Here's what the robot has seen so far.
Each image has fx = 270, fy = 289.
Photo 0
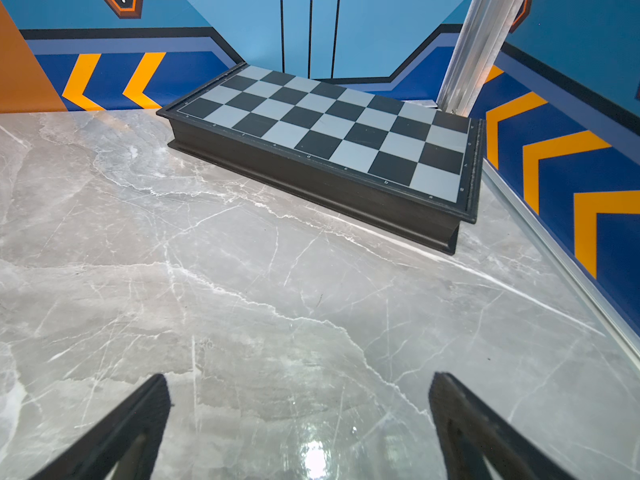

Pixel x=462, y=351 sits 18.5cm from the camera.
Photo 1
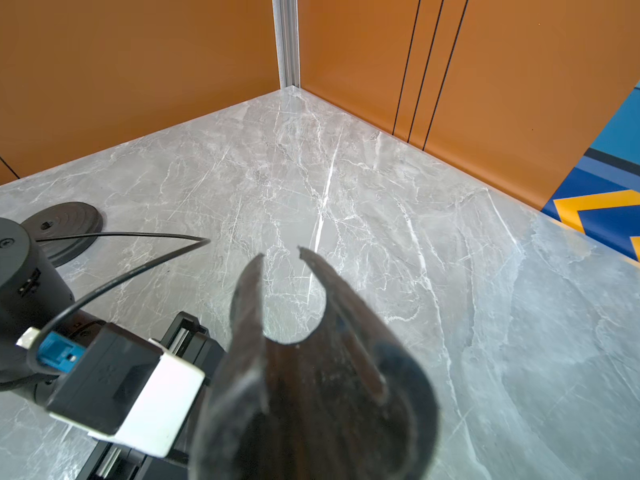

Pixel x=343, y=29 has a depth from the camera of 53.1cm.
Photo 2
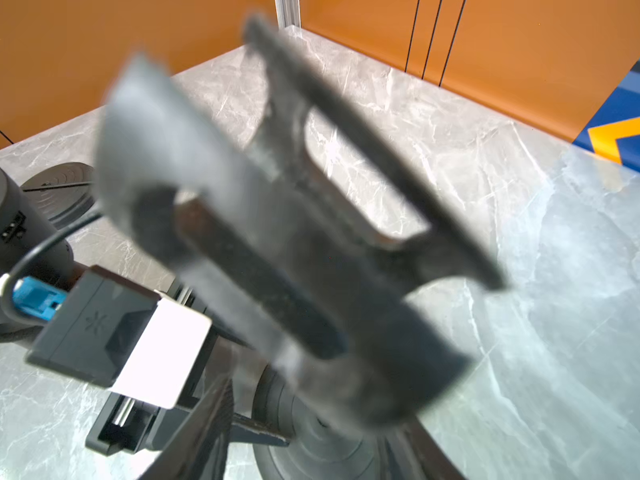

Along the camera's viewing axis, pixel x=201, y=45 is 56.0cm out.
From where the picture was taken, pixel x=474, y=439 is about 19.4cm away.
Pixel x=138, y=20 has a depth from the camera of 46.8cm.
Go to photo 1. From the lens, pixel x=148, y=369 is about 10.7cm away.
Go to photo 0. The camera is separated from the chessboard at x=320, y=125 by 27.5cm.
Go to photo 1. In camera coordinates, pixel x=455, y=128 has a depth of 45.6cm.
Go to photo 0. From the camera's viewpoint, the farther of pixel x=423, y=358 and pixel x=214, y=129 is pixel x=214, y=129.
